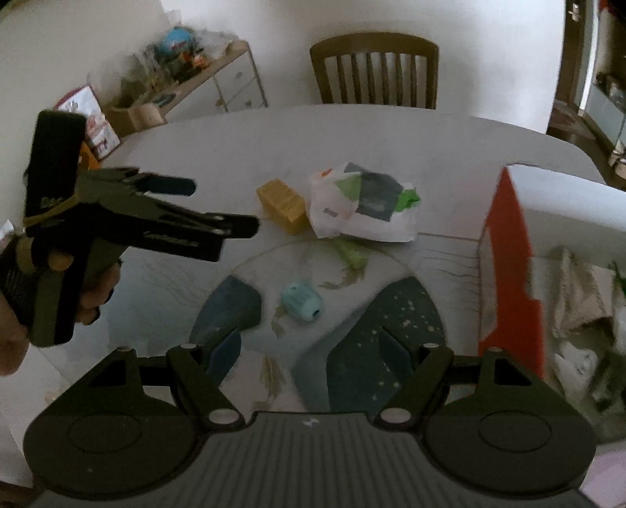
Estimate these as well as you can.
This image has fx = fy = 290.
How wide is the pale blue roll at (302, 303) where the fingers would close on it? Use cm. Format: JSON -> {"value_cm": 3.4}
